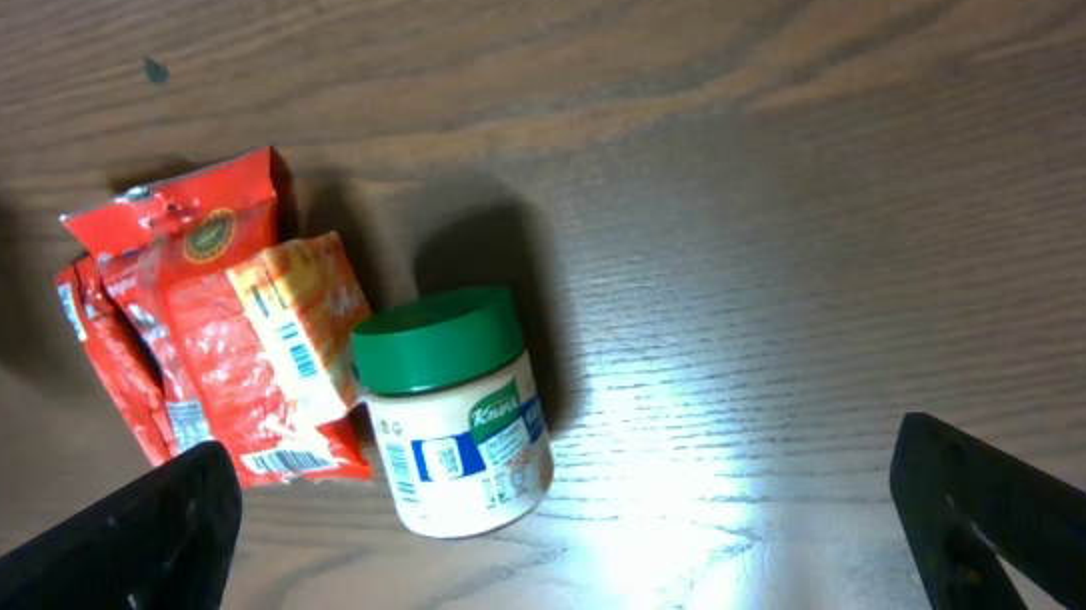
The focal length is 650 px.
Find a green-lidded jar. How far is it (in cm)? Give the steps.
Pixel: (441, 349)
Endpoints: (377, 434), (536, 394)
Size in pixels = √((536 - 377)² + (434 - 394)²) = 164 px
True size ≈ 6.2 cm
Depth = focal length × true size / size in pixels = 650 × 6.2 / 164 = 24.6 cm
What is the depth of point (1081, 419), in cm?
23.5
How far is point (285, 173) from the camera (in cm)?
30.1
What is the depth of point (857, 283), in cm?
24.6
